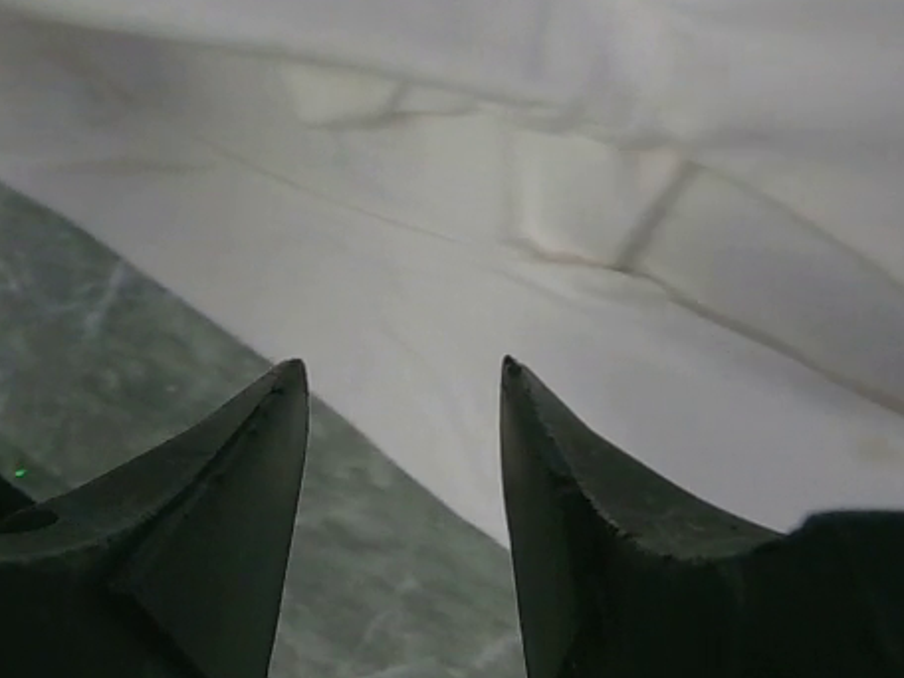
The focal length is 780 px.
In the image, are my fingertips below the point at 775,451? No.
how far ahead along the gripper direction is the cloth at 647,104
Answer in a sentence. Looking down the gripper's axis, the fingertips are behind the cloth at 647,104 by 75 mm.
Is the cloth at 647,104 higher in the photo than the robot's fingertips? Yes.
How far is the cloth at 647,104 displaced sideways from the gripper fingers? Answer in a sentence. In the left-right direction, the cloth at 647,104 is displaced from the claw by 58 mm right.
